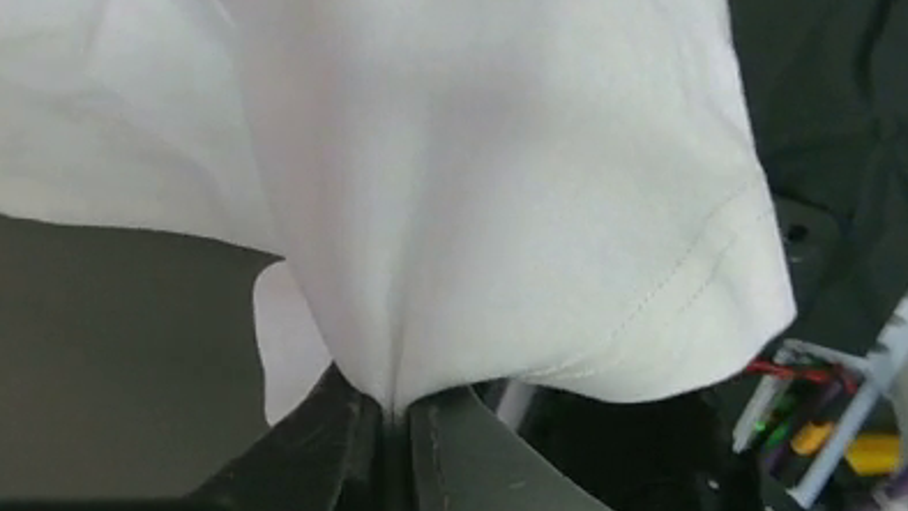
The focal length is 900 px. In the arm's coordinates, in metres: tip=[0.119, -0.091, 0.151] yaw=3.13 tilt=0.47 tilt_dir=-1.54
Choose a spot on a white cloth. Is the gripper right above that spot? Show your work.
White cloth: at (365, 8)
Spot straight below the gripper: (412, 121)
Offset right in the image ≈ -0.005 m
Offset up in the image ≈ 0.054 m
Image right, in the arm's axes = (cos(yaw), sin(yaw)) = (cos(3.13), sin(3.13)) = (-1.000, 0.012)
Image up, in the arm's axes = (-sin(yaw), cos(yaw)) = (-0.012, -1.000)
Move = offset right · image right + offset up · image up = -0.005 · (-1.000, 0.012) + 0.054 · (-0.012, -1.000) = (0.004, -0.054) m
Goal = tip + move = (0.119, -0.091) + (0.004, -0.054) = (0.123, -0.145) m
Length of the move = √(0.004² + (-0.054)²) = 0.054 m
Lined up (within 0.02 m)? 0.054 ≥ 0.02, so no
